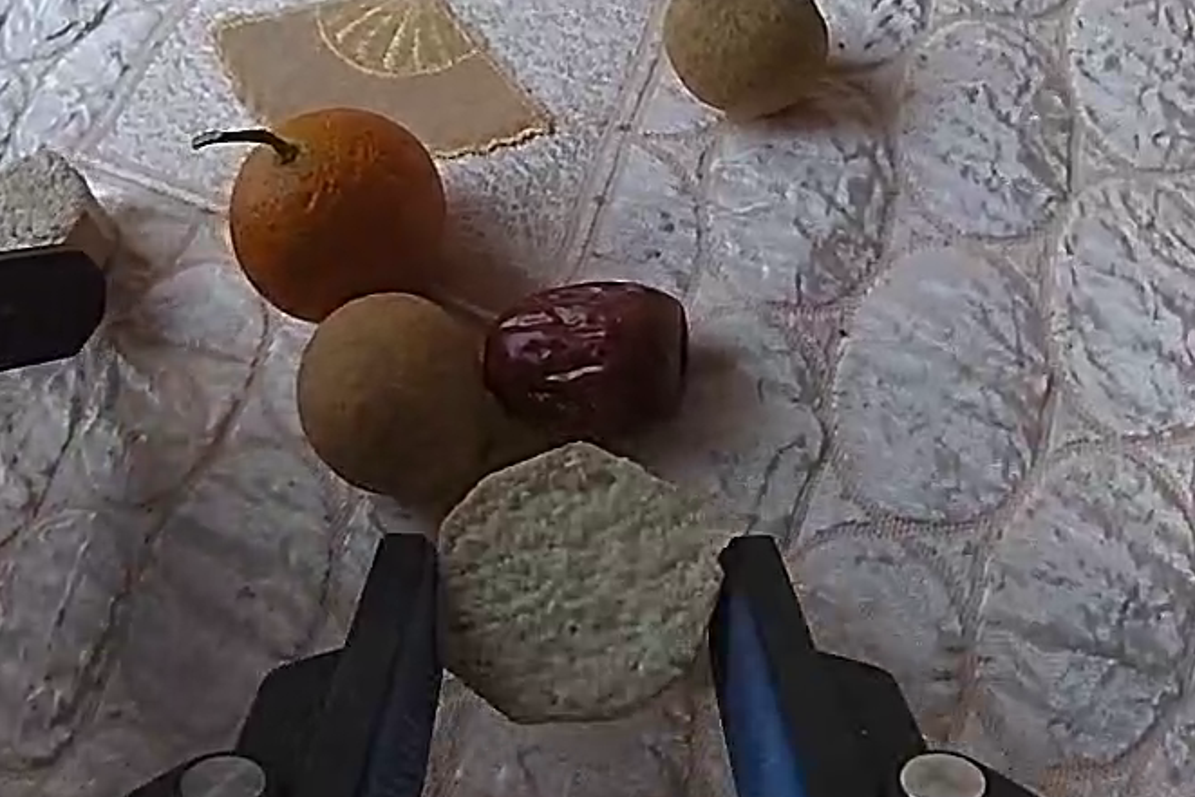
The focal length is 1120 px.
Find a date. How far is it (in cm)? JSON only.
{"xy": [583, 376], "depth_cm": 14.5}
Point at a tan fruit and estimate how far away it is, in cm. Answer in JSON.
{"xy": [387, 394], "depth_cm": 14.3}
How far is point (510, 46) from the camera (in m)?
0.198
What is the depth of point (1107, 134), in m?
0.165
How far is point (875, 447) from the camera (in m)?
0.148
